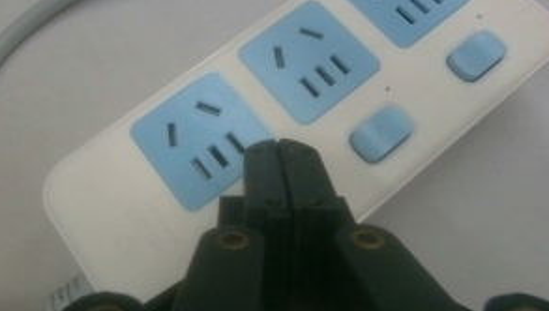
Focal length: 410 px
Identify whichever of the point at column 111, row 274 and the point at column 98, row 29 lies farther from the camera. Reply in plain English.
The point at column 98, row 29 is farther.

From the camera, how far is the point at column 135, row 199? Round it. Reply in plain English.
The camera is 12 cm from the point at column 135, row 199.

Estimate the camera's range to the point at column 540, row 30. Round it. Reply in plain English.
Its depth is about 14 cm.

Estimate the camera's range to the point at column 456, row 167. Round it. Reply in plain English.
Maybe 15 cm.

Please tell me the depth of the point at column 90, row 167 as seen from the camera. Round it. Reply in plain English.
12 cm or so.

Find the depth of the point at column 25, row 300. Round it. Reply in plain English.
I'd estimate 13 cm.

Between the point at column 135, row 199 and the point at column 540, row 30, what's the distance? Round it. Reply in plain English.
14 cm

